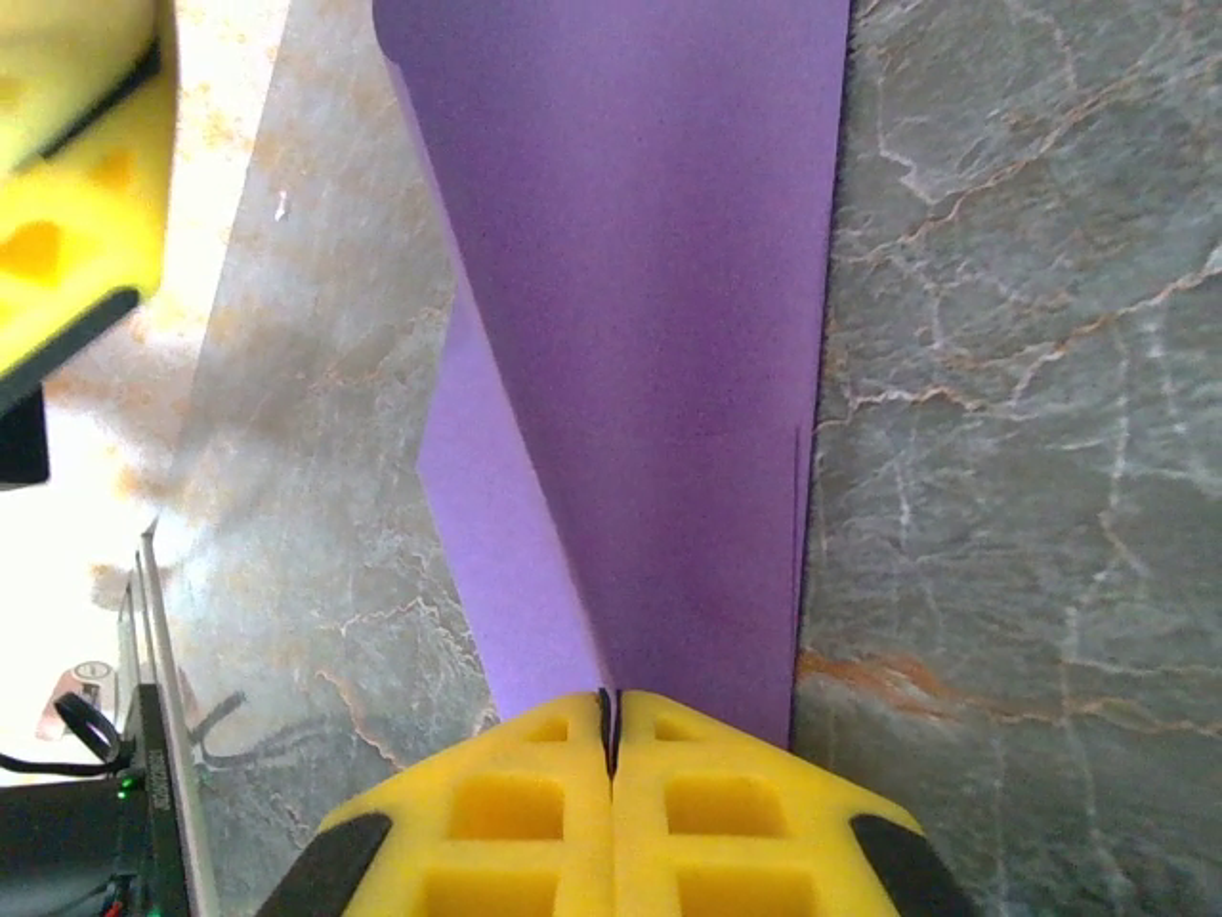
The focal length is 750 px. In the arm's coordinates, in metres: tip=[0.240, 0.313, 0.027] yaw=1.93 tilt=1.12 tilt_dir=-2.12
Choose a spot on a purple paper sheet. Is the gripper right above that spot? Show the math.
Purple paper sheet: pixel (631, 151)
Going straight down, the gripper lands at: (696, 731)
Gap right in the picture ~ -0.001 m
Gap up in the picture ~ 0.092 m
Picture right, in the arm's axes = (cos(yaw), sin(yaw)) = (cos(1.93), sin(1.93)) = (-0.352, 0.936)
Picture up, in the arm's axes = (-sin(yaw), cos(yaw)) = (-0.936, -0.352)
Move = gap right * picture right + gap up * picture up = -0.001 * (-0.352, 0.936) + 0.092 * (-0.936, -0.352) = (-0.086, -0.033) m
Goal = tip + move = (0.240, 0.313) + (-0.086, -0.033) = (0.154, 0.280) m
Distance to move = sqrt((-0.086)**2 + (-0.033)**2) = 0.092 m
Lined up (within 0.02 m)? 0.092 >= 0.02, so no
